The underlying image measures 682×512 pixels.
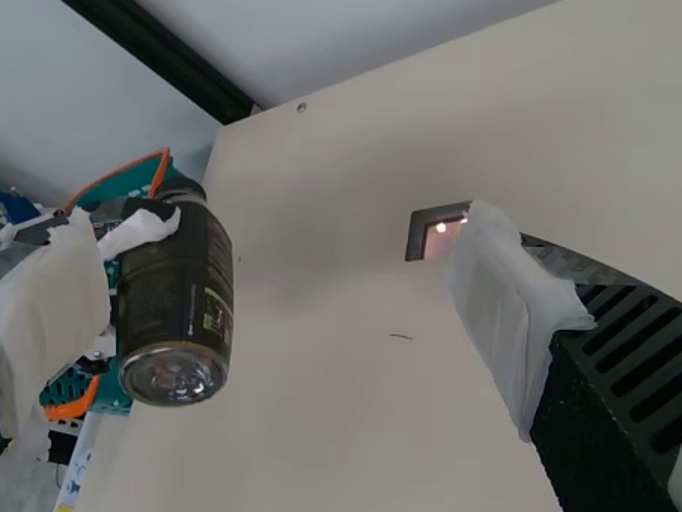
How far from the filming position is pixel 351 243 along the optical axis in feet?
1.930

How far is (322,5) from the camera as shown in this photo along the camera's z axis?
2.214ft

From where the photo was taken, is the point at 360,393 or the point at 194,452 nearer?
the point at 360,393

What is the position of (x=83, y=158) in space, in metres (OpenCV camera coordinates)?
(-0.514, -0.194, 1.152)

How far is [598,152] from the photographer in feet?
1.510

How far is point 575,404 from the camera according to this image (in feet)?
0.266

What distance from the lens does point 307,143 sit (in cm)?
70.1

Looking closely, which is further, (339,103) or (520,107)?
(339,103)

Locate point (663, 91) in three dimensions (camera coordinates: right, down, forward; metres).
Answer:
(0.239, -0.123, 0.447)

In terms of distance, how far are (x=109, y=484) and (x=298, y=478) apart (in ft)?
0.961

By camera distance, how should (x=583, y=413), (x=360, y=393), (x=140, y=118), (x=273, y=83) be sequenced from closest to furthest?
1. (x=583, y=413)
2. (x=360, y=393)
3. (x=273, y=83)
4. (x=140, y=118)

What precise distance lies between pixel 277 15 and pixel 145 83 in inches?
11.04

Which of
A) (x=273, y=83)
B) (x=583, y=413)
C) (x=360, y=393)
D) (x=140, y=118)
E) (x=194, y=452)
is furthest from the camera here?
(x=140, y=118)

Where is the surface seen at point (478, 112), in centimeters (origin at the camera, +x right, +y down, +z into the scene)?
(12.7, -13.4, 55.4)

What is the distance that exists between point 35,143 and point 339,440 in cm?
95.1

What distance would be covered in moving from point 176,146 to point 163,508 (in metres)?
0.633

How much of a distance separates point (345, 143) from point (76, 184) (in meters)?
0.855

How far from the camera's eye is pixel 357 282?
1.845ft

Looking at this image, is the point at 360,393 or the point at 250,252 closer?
the point at 360,393

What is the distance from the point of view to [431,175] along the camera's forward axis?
0.559m

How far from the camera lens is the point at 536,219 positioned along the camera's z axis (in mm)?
470

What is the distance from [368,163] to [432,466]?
313mm

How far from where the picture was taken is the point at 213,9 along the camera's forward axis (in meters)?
0.715
